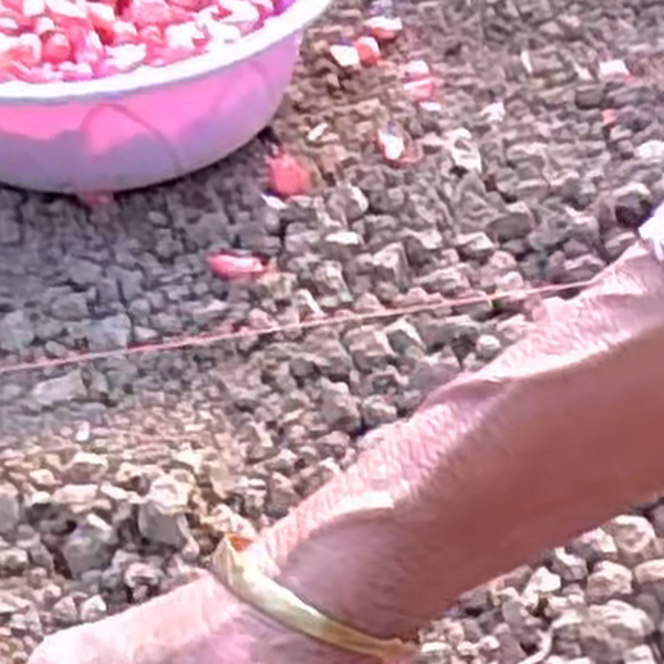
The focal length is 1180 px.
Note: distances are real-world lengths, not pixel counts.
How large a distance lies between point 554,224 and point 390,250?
11.9 centimetres

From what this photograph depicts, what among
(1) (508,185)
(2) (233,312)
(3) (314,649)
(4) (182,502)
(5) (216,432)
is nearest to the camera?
(3) (314,649)

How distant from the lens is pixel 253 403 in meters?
0.717

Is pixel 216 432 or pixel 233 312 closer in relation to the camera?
pixel 216 432

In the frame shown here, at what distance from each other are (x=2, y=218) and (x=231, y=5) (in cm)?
25.6

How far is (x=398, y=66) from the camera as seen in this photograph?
1039mm

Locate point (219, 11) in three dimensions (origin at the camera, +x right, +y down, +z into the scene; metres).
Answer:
(-0.090, -0.257, 0.946)

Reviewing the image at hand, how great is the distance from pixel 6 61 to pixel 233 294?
0.284m

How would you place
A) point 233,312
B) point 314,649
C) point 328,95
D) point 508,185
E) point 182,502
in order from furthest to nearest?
point 328,95 → point 508,185 → point 233,312 → point 182,502 → point 314,649

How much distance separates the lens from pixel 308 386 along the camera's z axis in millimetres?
710

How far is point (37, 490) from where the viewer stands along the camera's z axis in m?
0.653

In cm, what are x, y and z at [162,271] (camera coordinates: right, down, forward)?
(-11.5, -4.1, 80.1)

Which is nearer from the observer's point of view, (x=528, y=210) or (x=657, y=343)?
(x=657, y=343)

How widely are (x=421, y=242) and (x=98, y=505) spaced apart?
300mm

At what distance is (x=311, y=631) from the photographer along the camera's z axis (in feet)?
0.884

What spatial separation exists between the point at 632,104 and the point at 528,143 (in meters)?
0.095

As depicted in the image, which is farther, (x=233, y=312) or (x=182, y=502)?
(x=233, y=312)

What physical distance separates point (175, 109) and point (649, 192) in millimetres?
339

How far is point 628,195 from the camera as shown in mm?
834

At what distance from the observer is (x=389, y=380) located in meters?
0.706

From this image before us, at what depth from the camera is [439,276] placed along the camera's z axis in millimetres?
782

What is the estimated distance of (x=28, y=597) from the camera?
1.987 feet

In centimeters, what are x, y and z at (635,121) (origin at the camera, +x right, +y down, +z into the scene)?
(23.5, -16.2, 91.3)
